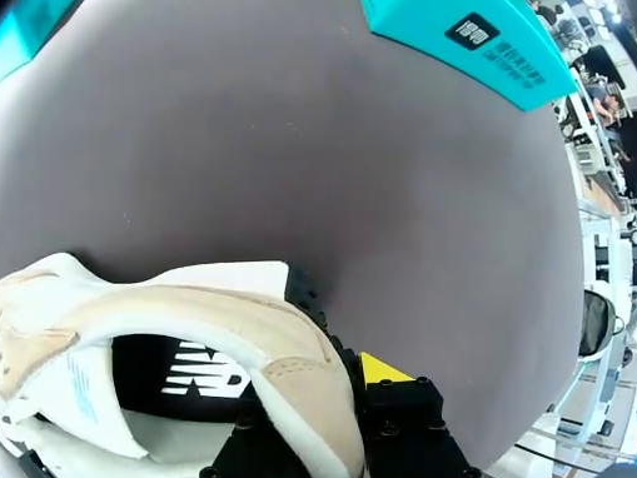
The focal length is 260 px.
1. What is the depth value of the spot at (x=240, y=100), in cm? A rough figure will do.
roughly 18cm
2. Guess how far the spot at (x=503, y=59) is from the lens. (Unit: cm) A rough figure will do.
roughly 23cm
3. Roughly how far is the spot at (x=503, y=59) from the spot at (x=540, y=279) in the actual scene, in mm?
roughly 341mm
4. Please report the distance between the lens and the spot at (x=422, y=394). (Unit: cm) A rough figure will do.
roughly 7cm
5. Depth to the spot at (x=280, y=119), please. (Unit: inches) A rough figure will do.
roughly 7in
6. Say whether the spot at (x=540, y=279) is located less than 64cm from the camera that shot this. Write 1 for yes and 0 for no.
1
